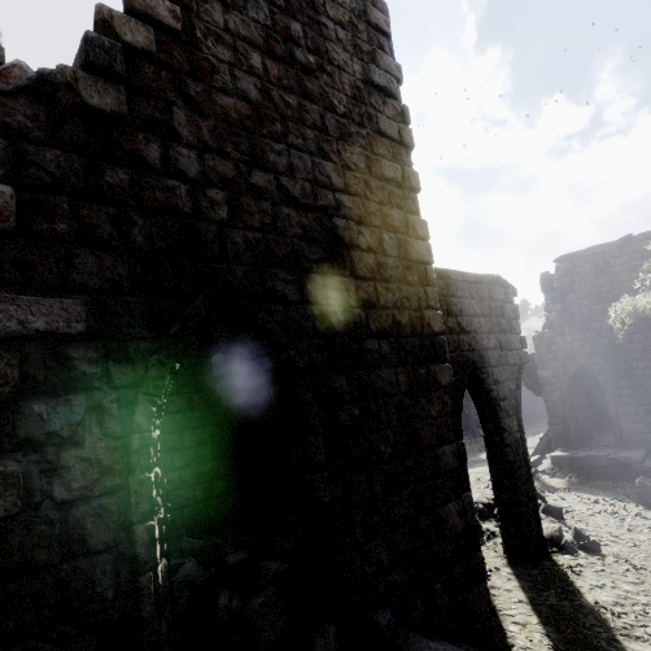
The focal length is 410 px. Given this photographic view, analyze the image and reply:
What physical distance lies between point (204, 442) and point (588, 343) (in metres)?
20.2

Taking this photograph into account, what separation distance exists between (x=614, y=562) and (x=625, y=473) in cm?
1110

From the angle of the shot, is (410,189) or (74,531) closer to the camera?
(74,531)

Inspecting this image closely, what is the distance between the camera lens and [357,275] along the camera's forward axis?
19.0 feet

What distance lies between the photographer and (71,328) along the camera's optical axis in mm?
3191

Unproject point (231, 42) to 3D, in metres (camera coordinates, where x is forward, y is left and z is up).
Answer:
(5.02, 1.16, 3.44)

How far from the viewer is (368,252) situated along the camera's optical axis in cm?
608

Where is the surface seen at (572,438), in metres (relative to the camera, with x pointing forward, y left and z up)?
(22.11, -12.48, -5.82)

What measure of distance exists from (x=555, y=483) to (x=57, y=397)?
20.1m

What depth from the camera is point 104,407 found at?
3.27 m

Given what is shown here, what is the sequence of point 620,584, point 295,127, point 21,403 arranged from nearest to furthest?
point 21,403 → point 295,127 → point 620,584

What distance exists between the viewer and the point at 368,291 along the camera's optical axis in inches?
233

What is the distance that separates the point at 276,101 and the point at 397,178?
94.9 inches

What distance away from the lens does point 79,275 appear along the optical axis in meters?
3.33

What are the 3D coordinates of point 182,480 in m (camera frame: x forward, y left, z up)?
(9.03, 3.24, -3.49)

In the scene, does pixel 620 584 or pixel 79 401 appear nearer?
pixel 79 401

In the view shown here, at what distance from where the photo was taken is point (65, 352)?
10.3 feet

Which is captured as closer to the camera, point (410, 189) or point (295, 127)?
point (295, 127)

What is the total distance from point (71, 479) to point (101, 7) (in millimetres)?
4310

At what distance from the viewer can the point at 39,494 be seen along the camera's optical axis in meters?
2.86

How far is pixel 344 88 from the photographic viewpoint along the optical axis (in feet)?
21.1

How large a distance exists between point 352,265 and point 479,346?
18.4 feet

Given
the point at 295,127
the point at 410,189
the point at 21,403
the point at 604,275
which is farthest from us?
the point at 604,275
